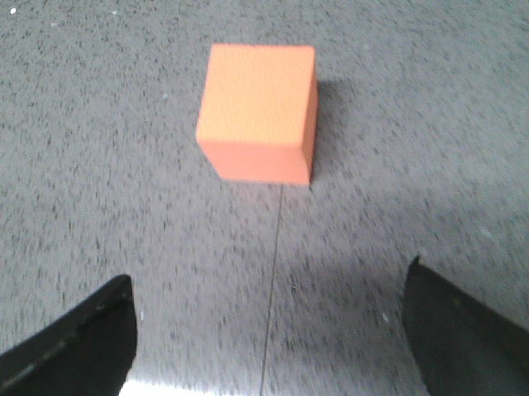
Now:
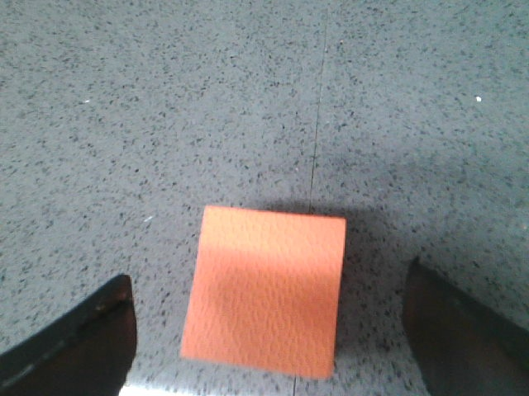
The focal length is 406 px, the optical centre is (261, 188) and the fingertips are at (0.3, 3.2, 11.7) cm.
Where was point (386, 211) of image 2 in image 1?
[353, 82]
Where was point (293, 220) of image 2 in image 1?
[277, 50]
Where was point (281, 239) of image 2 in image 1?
[268, 63]
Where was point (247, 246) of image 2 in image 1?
[243, 68]
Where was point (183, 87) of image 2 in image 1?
out of view
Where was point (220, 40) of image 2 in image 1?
out of view
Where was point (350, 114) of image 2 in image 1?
[326, 13]
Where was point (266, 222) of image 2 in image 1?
[257, 52]
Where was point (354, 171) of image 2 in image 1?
[328, 53]
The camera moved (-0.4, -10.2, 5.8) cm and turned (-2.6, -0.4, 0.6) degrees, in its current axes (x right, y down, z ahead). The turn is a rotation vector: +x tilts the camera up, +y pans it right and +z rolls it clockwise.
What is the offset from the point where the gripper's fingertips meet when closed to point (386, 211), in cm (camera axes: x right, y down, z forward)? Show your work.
Same point in image 1: (353, 82)
Lens distortion: small
With the camera's turn undone = (353, 82) rotated by (2.6, 0.4, -0.6) degrees = (356, 61)
Shift in y = 61 − 211 = -150 px
Pixels from centre = 61 − 188 = -127 px
Depth = (focal length × move down − pixels from centre × move ahead) / shift = (406 × (-10.2) − (-127) × 5.8) / (-150) = (-4141.2 − (-736.6)) / (-150) = -3404.6 / (-150) = 22.7 cm
Right of the camera = (x − centre x) × depth / focal length = (386 − 261) × 22.7 / 406 = 7.0 cm
Down from the camera = (y − centre y) × depth / focal length = (211 − 188) × 22.7 / 406 = 1.3 cm
From the fingertips = (right, down, depth) − fingertips = (7.0, 1.3, 22.7) − (0.3, 3.2, 11.7) = (6.7, -1.9, 11.0) cm
Would closing now pinch that exact spot? no
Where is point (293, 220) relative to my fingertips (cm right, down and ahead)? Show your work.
Same point in image 1: (277, 50)
Lens distortion: small
With the camera's turn undone = (277, 50) rotated by (2.6, 0.4, -0.6) degrees = (279, 29)
Shift in y = 29 − 220 = -191 px
Pixels from centre = 29 − 188 = -159 px
Depth = (focal length × move down − pixels from centre × move ahead) / shift = (406 × (-10.2) − (-159) × 5.8) / (-191) = (-4141.2 − (-922.2)) / (-191) = -3219 / (-191) = 16.9 cm
Right of the camera = (x − centre x) × depth / focal length = (293 − 261) × 16.9 / 406 = 1.3 cm
Down from the camera = (y − centre y) × depth / focal length = (220 − 188) × 16.9 / 406 = 1.3 cm
From the fingertips = (right, down, depth) − fingertips = (1.3, 1.3, 16.9) − (0.3, 3.2, 11.7) = (1.0, -1.9, 5.2) cm
Would closing now pinch that exact spot? no
